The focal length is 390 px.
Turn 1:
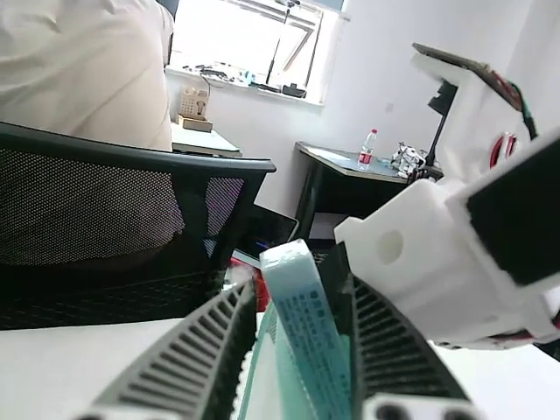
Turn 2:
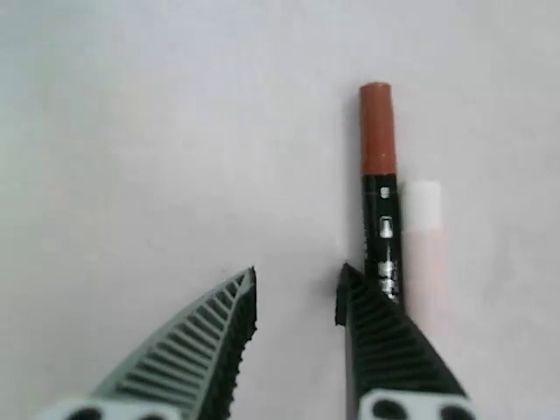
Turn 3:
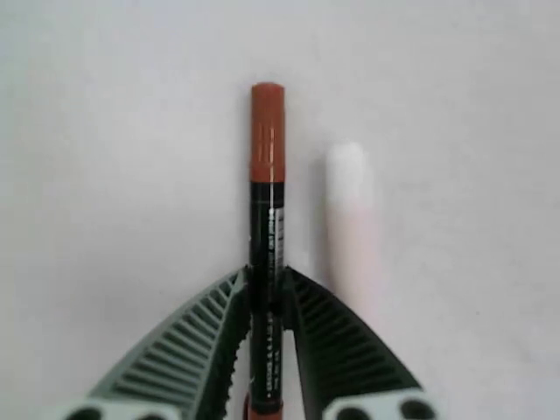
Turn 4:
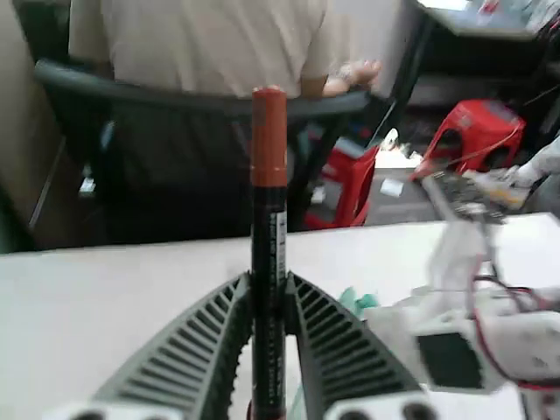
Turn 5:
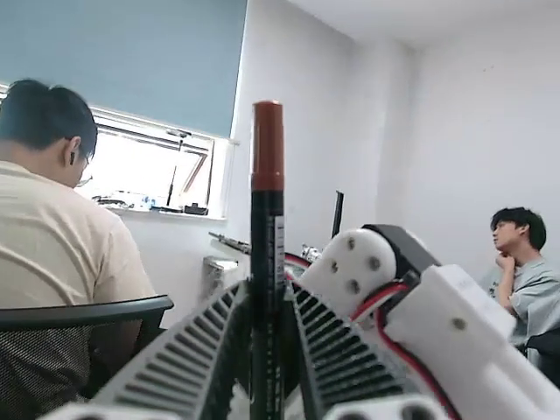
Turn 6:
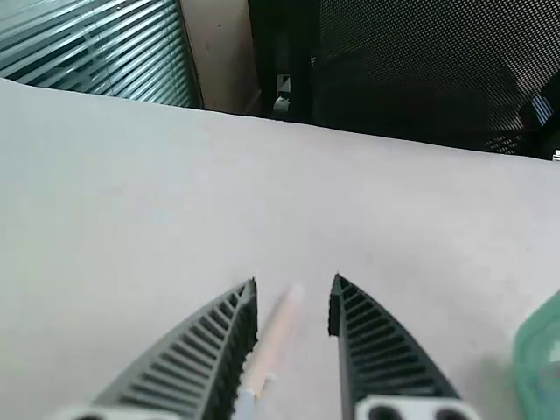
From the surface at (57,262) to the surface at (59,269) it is one centimetre.
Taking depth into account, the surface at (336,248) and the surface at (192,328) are twenty centimetres apart.
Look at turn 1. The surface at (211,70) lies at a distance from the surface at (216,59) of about seven centimetres.
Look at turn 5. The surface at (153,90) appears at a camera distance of two hundred forty-four centimetres.
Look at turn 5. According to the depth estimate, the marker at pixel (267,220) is thirteen centimetres from the camera.
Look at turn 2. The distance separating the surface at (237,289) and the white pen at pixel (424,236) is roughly seven centimetres.
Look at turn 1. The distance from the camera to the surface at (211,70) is two hundred forty-six centimetres.
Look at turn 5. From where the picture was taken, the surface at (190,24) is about two hundred fifty-eight centimetres away.
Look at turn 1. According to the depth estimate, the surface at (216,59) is two hundred forty-five centimetres from the camera.
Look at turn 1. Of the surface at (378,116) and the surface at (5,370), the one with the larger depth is the surface at (378,116).
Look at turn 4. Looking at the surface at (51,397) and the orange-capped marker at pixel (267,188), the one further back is the surface at (51,397).
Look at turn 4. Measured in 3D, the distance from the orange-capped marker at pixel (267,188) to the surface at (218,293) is three centimetres.
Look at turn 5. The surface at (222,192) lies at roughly two hundred eighty-six centimetres from the camera.
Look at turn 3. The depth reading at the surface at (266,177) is twelve centimetres.
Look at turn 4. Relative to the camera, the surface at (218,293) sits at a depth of twelve centimetres.
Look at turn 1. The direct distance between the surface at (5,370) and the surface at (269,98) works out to two hundred forty-four centimetres.
